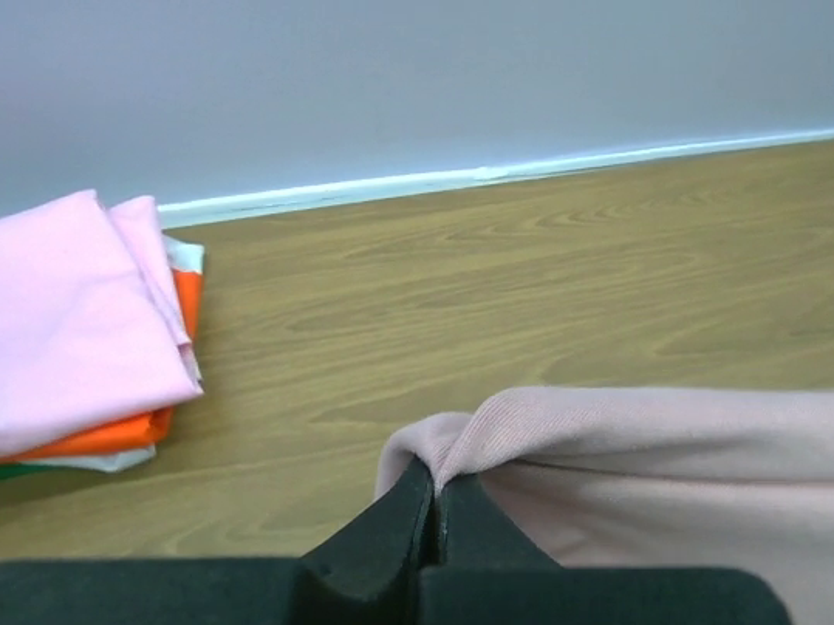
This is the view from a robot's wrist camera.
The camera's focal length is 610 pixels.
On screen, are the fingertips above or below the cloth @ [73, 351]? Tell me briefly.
In the shot, the fingertips are below the cloth @ [73, 351].
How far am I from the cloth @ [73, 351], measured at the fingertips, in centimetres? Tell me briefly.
The separation between the fingertips and the cloth @ [73, 351] measures 35.5 cm.
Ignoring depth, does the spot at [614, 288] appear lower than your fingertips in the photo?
No.
